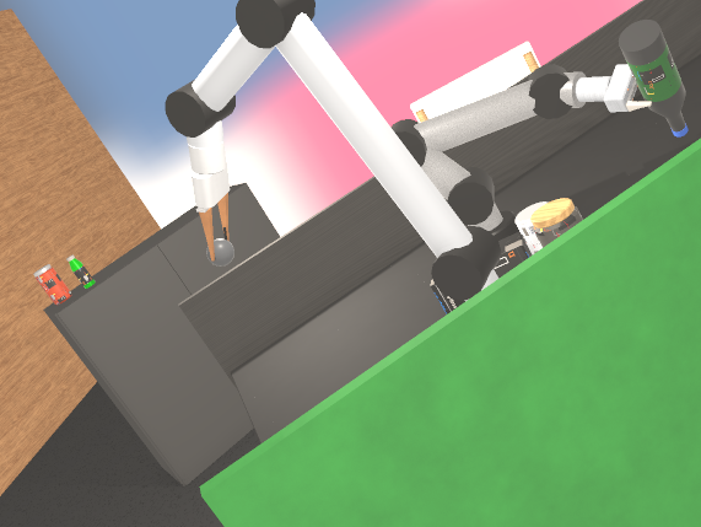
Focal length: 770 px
What depth would a depth sensor at the camera report for the ball at (221, 252)?
Answer: Along the camera's viewing axis, the ball at (221, 252) is 1.55 m out.
Which is farther away in this picture, the spot at pixel (350, 122) or the bottle at (654, 71)?
Answer: When the spot at pixel (350, 122) and the bottle at (654, 71) are compared by camera distance, the farther is the bottle at (654, 71).
Work out how far the spot at pixel (656, 100) is from the camera's viewpoint.
Answer: The spot at pixel (656, 100) sits 1.54 m from the camera.
Quick one: depth of the spot at pixel (410, 127)?
Answer: The spot at pixel (410, 127) appears at a camera distance of 1.67 m.
Does the spot at pixel (491, 256) lie farther from the camera than the spot at pixel (691, 258)? Return a boolean.
Answer: true
Say the depth of the spot at pixel (549, 215).
Answer: The distance from the camera to the spot at pixel (549, 215) is 1.28 m.
distance from camera to the spot at pixel (490, 273)?
Answer: The depth of the spot at pixel (490, 273) is 1.28 m.
